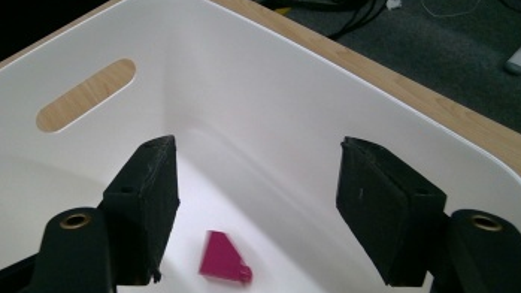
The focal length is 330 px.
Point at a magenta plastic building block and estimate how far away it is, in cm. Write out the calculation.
Position in the image: (223, 265)
Edges: (224, 279), (231, 244)
Apparent size = √((231 − 224)² + (279 − 244)²) = 36 px
Physical size ≈ 2.7 cm
Depth = focal length × physical size / apparent size = 330 × 2.7 / 36 = 24.8 cm
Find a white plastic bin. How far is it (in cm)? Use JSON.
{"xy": [260, 106], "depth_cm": 24.5}
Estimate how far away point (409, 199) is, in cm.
7.2
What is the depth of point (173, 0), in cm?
22.9
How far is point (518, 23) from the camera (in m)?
1.34
